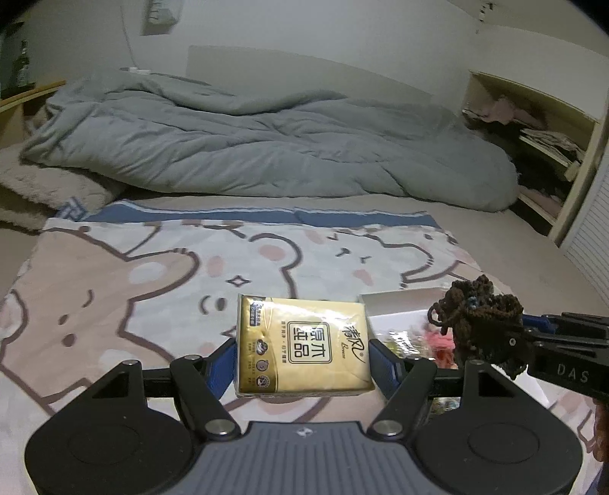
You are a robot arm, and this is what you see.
[request] Grasp planning: width of the gold tissue pack?
[reply] Approximately 6.4 centimetres
[request] Estimate the real-world distance between the gold tissue pack at (x=297, y=346) and the cartoon bear blanket at (x=100, y=294).
[reply] Approximately 38.5 centimetres
[request] please estimate depth for the gold tissue pack
[reply] Approximately 13.4 centimetres
